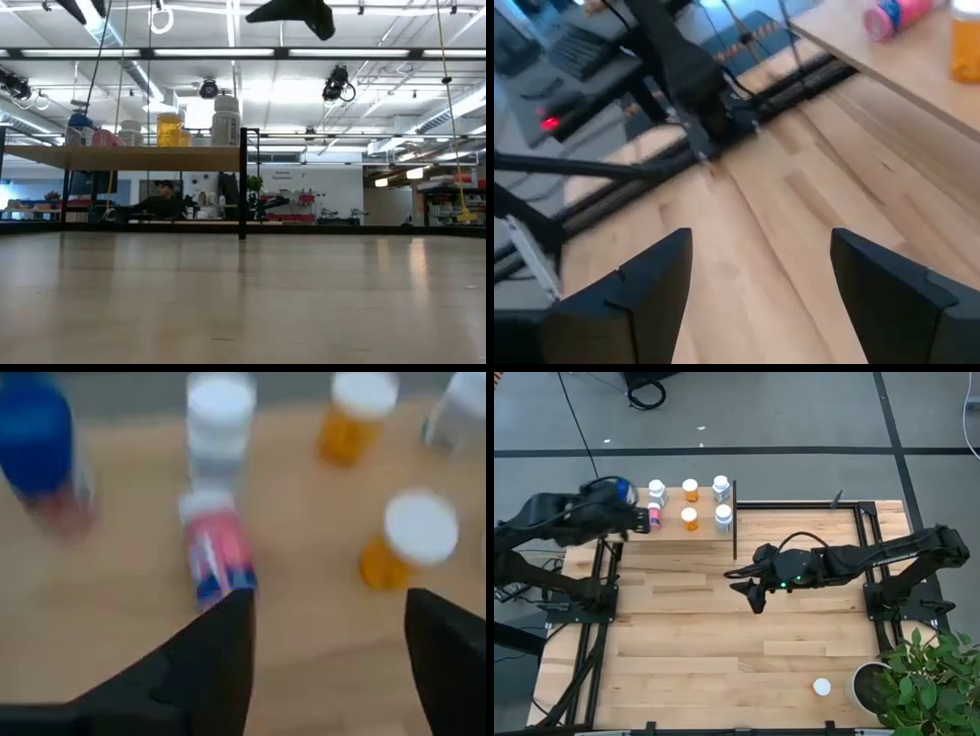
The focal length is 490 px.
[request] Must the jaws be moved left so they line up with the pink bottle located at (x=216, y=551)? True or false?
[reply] true
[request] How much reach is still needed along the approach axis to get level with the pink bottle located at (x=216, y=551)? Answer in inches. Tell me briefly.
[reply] Around 6.8 inches forward.
